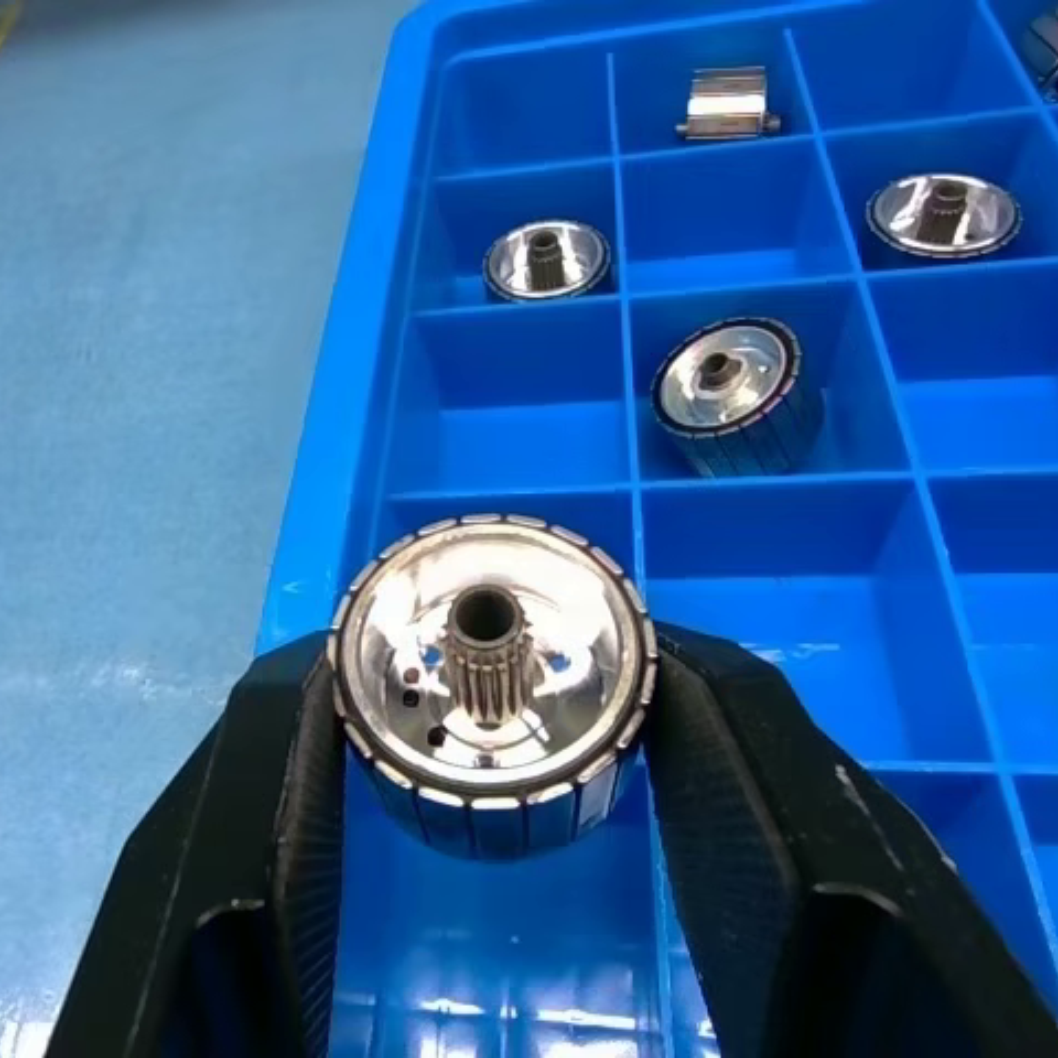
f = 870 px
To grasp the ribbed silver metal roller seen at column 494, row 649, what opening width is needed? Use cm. ~3.4 cm
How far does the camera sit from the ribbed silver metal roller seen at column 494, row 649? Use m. ~0.090 m
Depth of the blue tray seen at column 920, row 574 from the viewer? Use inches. ~6.5 in
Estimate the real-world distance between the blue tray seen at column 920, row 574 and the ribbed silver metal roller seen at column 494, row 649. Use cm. ~11.7 cm
